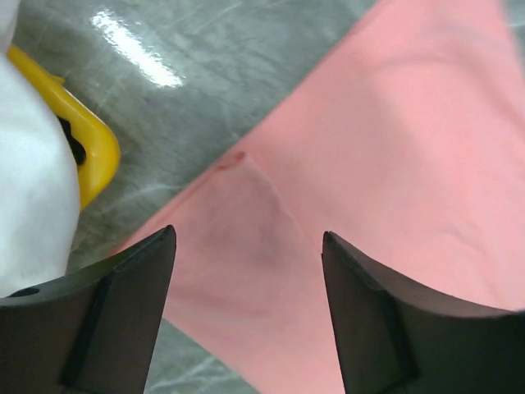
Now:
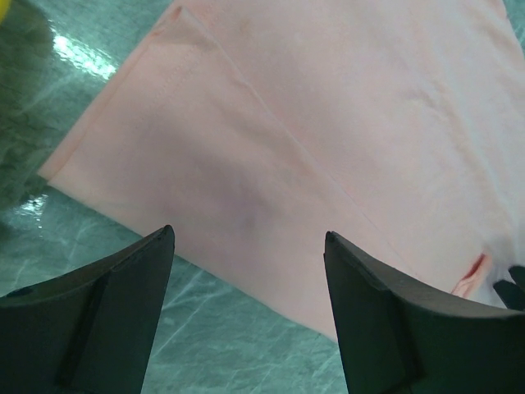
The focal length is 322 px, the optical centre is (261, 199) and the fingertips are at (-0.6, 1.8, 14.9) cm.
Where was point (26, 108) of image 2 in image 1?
[104, 211]
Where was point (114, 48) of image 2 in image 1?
[185, 172]
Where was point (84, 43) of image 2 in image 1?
[162, 166]
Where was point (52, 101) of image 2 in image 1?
[125, 207]
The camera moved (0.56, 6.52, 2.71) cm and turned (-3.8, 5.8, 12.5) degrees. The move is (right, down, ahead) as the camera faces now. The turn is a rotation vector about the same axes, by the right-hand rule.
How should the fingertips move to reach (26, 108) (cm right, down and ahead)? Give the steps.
In image 1: (104, 211)
Lens distortion: small
Without the rotation = (104, 211) rotated by (3.8, -5.8, -12.5) degrees = (67, 229)
Disparity in y = 229 - 108 = 121 px
Pixels from centre = 229 - 199 = 30 px
Depth = (focal length * move down - pixels from centre * move ahead) / disparity = (322 * 6.52 - 30 * 2.71) / 121 = (2099.44 - 81.3) / 121 = 2018.14 / 121 = 16.7 cm
Right of the camera = (x - centre x) * depth / focal length = (26 - 261) * 16.7 / 322 = -12.2 cm
Down from the camera = (y - centre y) * depth / focal length = (108 - 199) * 16.7 / 322 = -4.7 cm
From the fingertips = (right, down, depth) - fingertips = (-12.2, -4.7, 16.7) - (-0.6, 1.8, 14.9) = (-11.6, -6.5, 1.8) cm
Is that point where the fingertips would close? no
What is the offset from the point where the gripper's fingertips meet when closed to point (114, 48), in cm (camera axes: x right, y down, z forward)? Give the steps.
In image 1: (185, 172)
Lens distortion: small
Without the rotation = (185, 172) rotated by (3.8, -5.8, -12.5) degrees = (143, 171)
Disparity in y = 171 - 48 = 123 px
Pixels from centre = 171 - 199 = -28 px
Depth = (focal length * move down - pixels from centre * move ahead) / disparity = (322 * 6.52 - (-28) * 2.71) / 123 = (2099.44 - (-75.88)) / 123 = 2175.32 / 123 = 17.7 cm
Right of the camera ≈ -8.2 cm
Down from the camera ≈ -8.4 cm
From the fingertips = (right, down, depth) - fingertips = (-8.2, -8.4, 17.7) - (-0.6, 1.8, 14.9) = (-7.6, -10.2, 2.8) cm
Is that point where the fingertips would close? no
